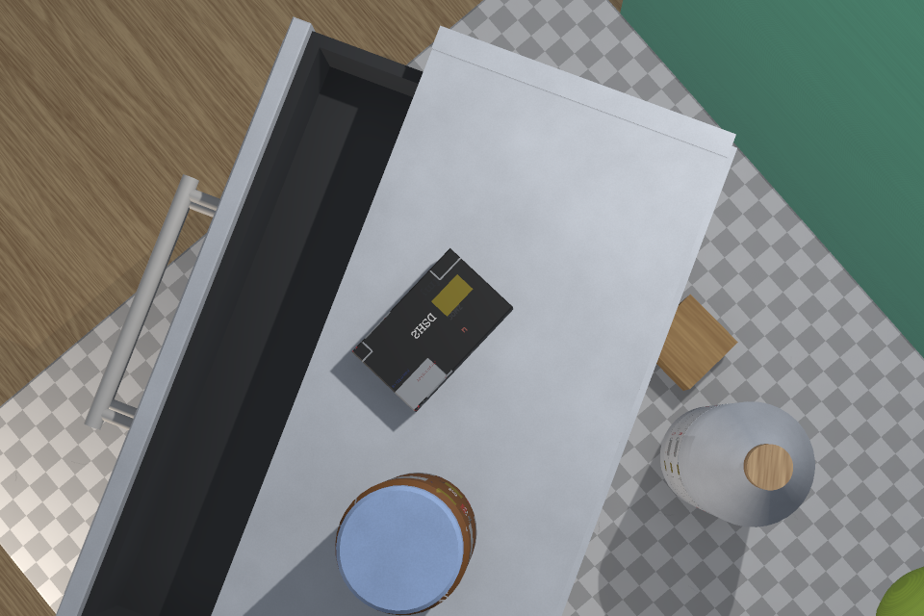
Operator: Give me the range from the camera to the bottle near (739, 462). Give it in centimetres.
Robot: 101.2
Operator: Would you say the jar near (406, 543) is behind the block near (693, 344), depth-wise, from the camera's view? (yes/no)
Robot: No
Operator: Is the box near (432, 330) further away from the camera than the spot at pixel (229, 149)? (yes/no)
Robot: No
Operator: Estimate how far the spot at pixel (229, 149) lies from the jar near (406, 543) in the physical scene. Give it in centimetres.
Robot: 155.1
